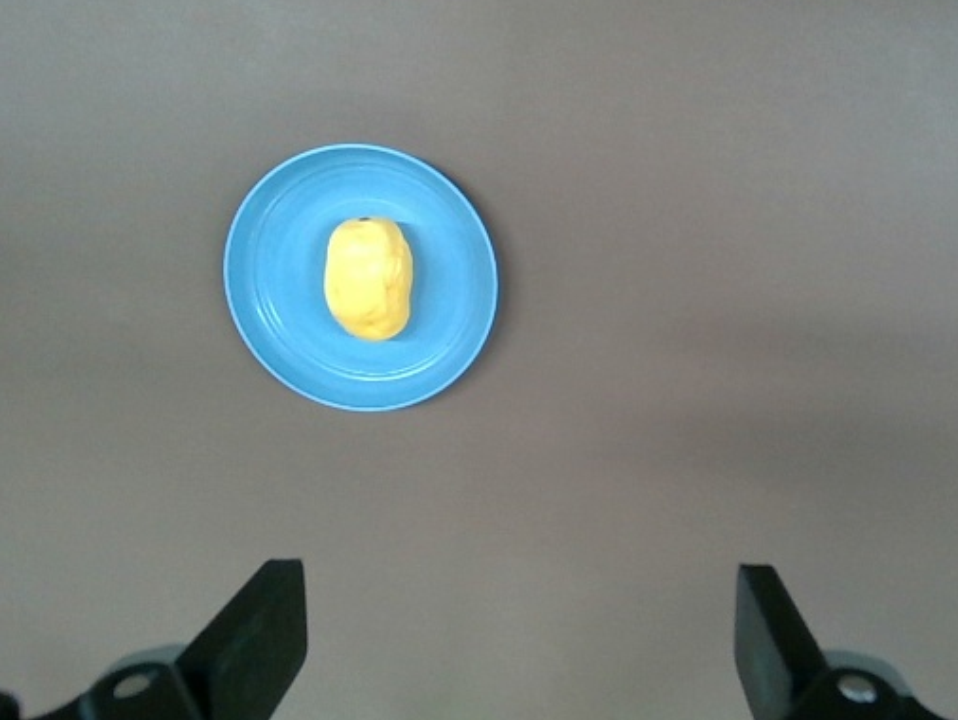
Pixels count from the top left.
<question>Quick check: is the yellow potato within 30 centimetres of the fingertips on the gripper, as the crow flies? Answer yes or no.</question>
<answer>No.</answer>
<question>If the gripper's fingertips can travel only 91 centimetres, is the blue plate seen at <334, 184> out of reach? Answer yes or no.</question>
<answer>No.</answer>
